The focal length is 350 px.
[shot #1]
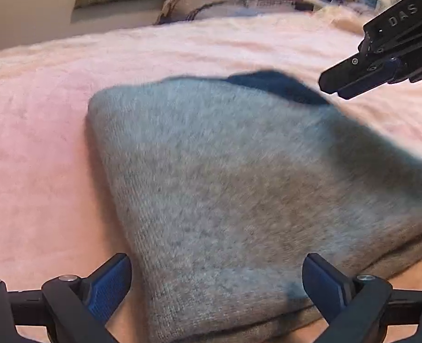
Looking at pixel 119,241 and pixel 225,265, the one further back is pixel 119,241.
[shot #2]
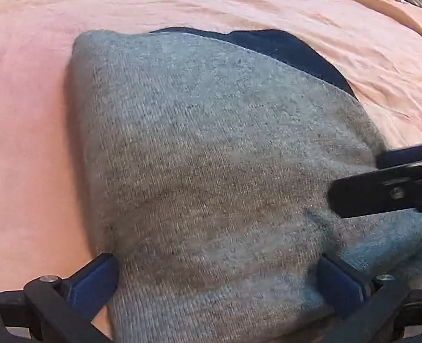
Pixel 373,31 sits 48 centimetres from the camera.
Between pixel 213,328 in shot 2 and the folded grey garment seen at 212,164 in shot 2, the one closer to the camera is pixel 213,328 in shot 2.
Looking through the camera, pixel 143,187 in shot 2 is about 15 centimetres away.
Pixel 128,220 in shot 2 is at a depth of 14 centimetres.
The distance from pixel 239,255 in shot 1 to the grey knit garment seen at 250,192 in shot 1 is 4 centimetres.
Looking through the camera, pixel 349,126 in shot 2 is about 21 centimetres away.
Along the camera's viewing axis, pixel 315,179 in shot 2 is 17 centimetres out.
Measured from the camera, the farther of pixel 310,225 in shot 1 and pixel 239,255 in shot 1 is pixel 310,225 in shot 1.
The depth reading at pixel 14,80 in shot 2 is 26 centimetres.
